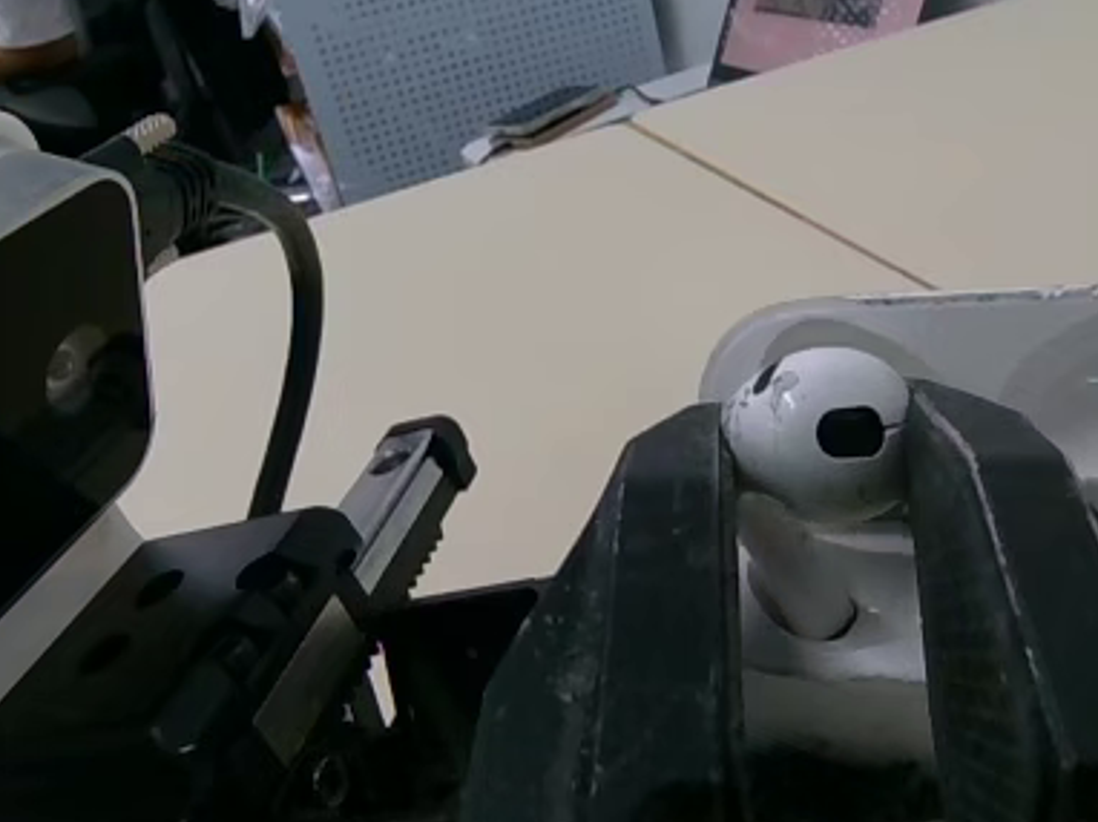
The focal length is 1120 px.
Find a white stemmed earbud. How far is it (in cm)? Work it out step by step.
Location: (817, 423)
Opposite edges: (814, 349), (814, 636)
Apparent size = 636 − 349 = 287 px
Physical size ≈ 2.5 cm
Depth = focal length × physical size ÷ apparent size = 1120 × 2.5 ÷ 287 = 9.8 cm
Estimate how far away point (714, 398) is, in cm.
10.8
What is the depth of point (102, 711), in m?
0.108
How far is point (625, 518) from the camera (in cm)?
7.5
